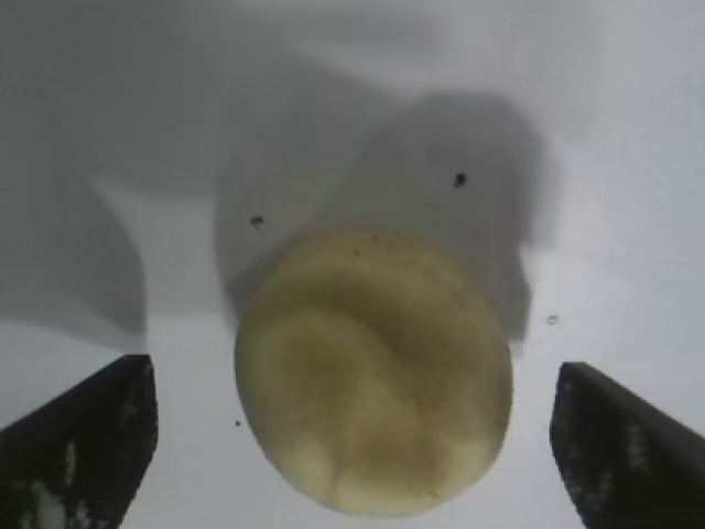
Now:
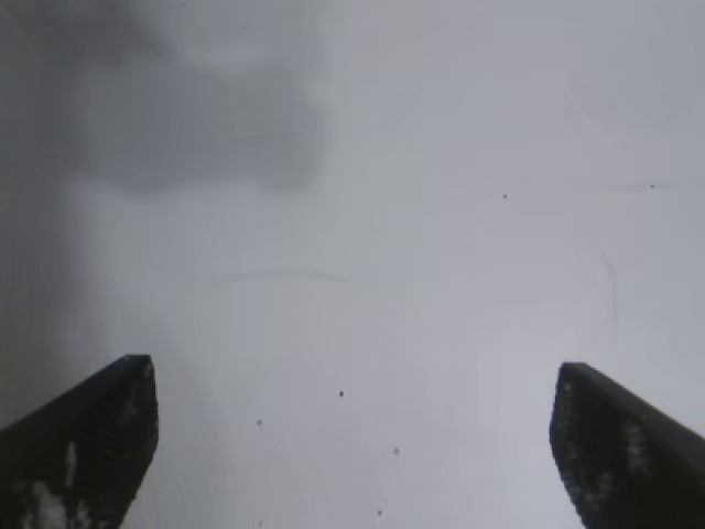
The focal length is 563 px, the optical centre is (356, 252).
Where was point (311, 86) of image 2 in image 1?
out of view
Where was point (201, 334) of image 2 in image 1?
out of view
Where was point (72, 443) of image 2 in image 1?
on the gripper
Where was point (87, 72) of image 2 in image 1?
out of view
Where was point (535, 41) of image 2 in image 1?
out of view
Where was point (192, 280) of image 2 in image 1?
out of view
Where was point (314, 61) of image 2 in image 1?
out of view
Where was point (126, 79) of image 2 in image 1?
out of view
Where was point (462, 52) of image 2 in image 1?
out of view
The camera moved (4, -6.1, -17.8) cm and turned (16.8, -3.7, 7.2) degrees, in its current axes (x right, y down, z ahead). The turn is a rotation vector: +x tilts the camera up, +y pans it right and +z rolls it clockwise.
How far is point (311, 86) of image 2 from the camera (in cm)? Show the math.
In image 1: out of view, so can't triangulate
Depth ~ 28.2 cm
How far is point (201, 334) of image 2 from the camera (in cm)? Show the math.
In image 1: out of view, so can't triangulate
Depth ~ 29.0 cm
